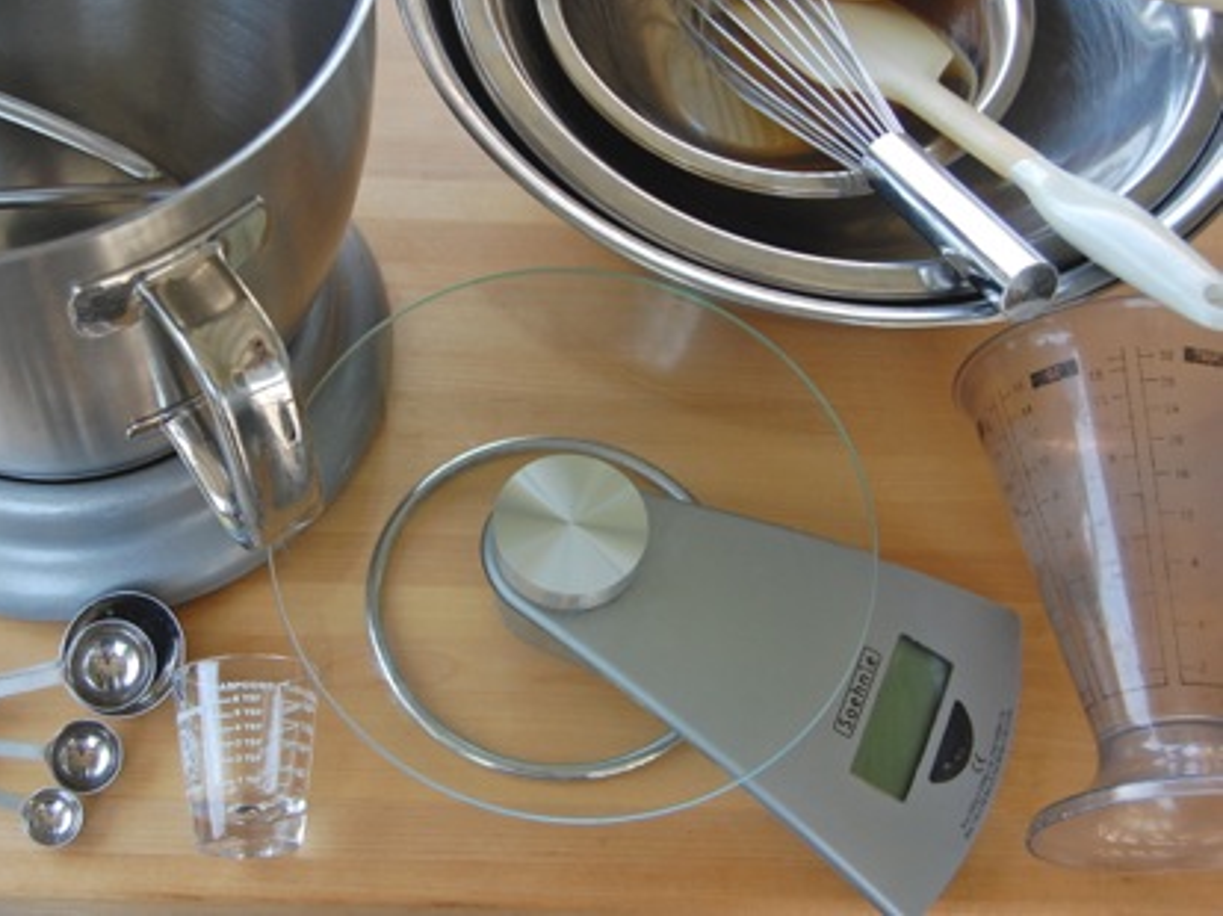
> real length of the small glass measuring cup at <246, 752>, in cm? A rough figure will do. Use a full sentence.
From one end to the other, the small glass measuring cup at <246, 752> is roughly 6cm.
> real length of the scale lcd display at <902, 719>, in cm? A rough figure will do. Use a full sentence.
From one end to the other, the scale lcd display at <902, 719> is roughly 5cm.
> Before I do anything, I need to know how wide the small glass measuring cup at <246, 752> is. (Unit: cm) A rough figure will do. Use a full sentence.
The small glass measuring cup at <246, 752> has a width of 4cm.
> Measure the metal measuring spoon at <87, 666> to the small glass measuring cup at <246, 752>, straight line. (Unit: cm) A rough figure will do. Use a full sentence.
distance from the metal measuring spoon at <87, 666> to the small glass measuring cup at <246, 752> is roughly 6cm
